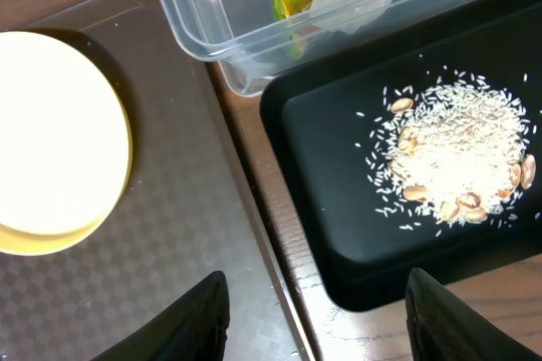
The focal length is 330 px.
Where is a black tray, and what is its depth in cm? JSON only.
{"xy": [500, 39], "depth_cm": 26.3}
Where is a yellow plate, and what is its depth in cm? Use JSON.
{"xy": [60, 125], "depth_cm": 28.5}
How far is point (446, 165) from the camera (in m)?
0.270
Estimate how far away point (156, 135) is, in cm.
28.4
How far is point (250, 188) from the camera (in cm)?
28.1
